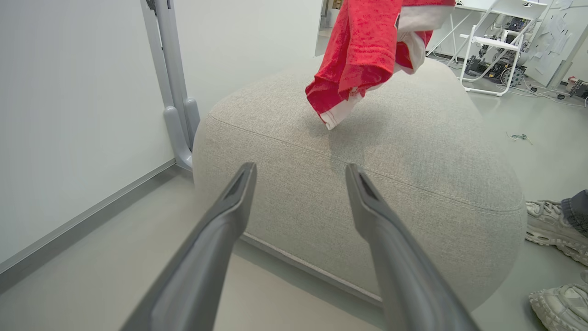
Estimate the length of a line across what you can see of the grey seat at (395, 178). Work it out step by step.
True span ≈ 51.2 cm
Edge pixels: (193, 158), (521, 192)
Span in pixels = √((521 - 193)² + (192 - 158)²) = 330 px
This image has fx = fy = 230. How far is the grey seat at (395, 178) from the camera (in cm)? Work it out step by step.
Distance = focal length × true span / span in pixels = 230 × 51.2 / 330 = 35.7 cm
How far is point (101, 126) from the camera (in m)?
0.466
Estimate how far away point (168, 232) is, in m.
0.553
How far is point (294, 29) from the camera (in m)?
1.073
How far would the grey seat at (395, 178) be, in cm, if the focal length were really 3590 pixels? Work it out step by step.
Distance = focal length × true span / span in pixels = 3590 × 51.2 / 330 = 557.0 cm
